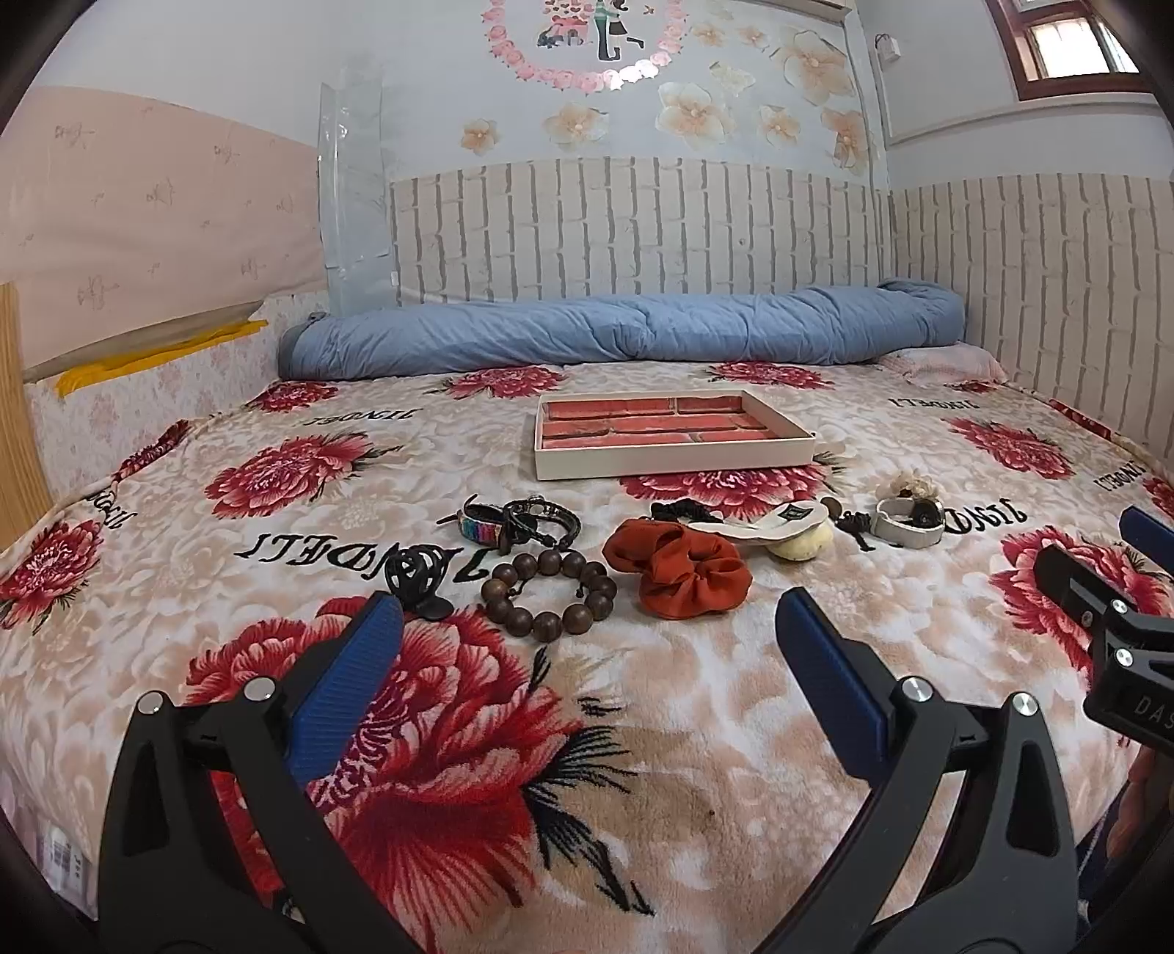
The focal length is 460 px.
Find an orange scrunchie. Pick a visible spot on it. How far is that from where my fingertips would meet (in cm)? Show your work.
Where the fingertips would meet: pixel (585, 585), depth ≈ 13.1 cm
Orange scrunchie: pixel (695, 571), depth ≈ 30.3 cm
Ahead = object depth - fingertip depth = 30.3 - 13.1 = 17.2 cm
Right of the fingertips ≈ 7.5 cm
Down from the fingertips ≈ 3.7 cm
Straight-line distance = √(ahead² + right² + down²) = √(17.2² + 7.5² + 3.7²) = 19.1 cm
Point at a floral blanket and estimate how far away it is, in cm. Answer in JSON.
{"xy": [642, 783], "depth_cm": 17.0}
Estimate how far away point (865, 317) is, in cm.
100.2
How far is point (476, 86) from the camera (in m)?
1.100
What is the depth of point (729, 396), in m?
0.707
